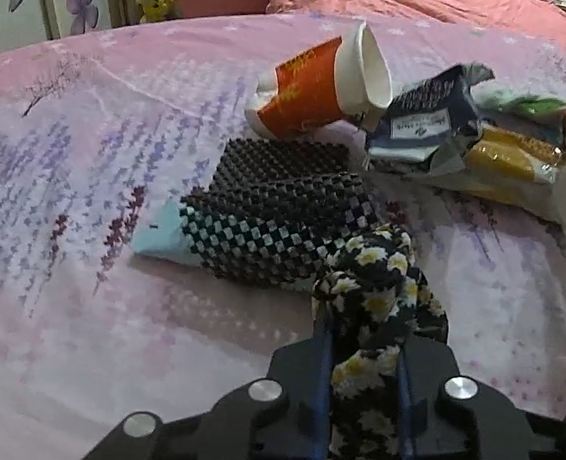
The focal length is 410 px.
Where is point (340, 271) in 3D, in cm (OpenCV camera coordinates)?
(1.7, 1.2, 11.8)

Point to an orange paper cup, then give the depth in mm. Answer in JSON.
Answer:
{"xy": [319, 85], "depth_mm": 219}

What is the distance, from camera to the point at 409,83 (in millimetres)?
323

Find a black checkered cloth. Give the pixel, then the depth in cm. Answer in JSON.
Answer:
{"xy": [274, 206], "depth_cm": 17.5}

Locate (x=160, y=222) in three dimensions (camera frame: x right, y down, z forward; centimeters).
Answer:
(-6.7, -0.4, 21.6)

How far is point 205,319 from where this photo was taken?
0.179 m

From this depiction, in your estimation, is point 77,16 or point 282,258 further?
point 77,16

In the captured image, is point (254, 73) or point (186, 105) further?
point (254, 73)

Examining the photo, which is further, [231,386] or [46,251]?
[46,251]

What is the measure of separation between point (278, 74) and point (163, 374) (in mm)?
204

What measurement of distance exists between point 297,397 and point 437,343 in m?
0.038

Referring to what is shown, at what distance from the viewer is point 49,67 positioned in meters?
0.398

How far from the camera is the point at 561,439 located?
0.056m

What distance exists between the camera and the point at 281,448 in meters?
0.067

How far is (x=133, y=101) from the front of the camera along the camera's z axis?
319mm

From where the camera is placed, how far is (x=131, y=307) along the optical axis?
184mm

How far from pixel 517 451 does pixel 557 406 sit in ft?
0.392

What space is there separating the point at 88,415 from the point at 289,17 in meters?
0.456

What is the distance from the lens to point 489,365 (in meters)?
0.154
